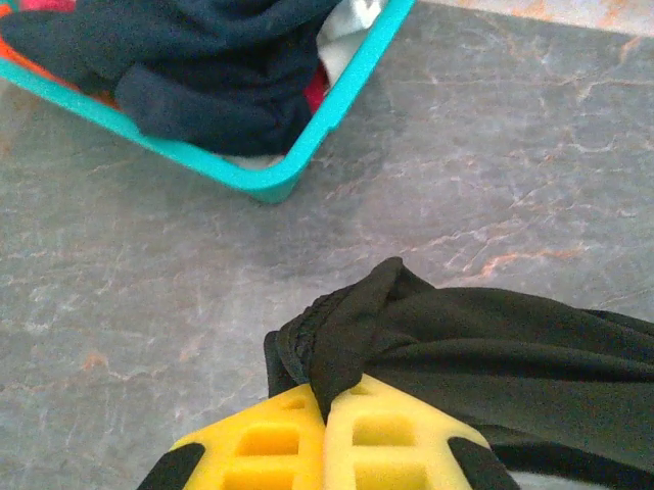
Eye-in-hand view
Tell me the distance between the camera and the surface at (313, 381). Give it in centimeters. 8.5 centimeters
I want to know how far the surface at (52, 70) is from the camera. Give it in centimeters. 26.0 centimeters
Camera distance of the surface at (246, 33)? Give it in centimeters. 21.0 centimeters
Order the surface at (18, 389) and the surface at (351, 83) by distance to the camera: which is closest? The surface at (351, 83)
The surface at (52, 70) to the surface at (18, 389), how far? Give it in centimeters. 23.4 centimeters
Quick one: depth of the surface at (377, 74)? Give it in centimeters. 39.0 centimeters
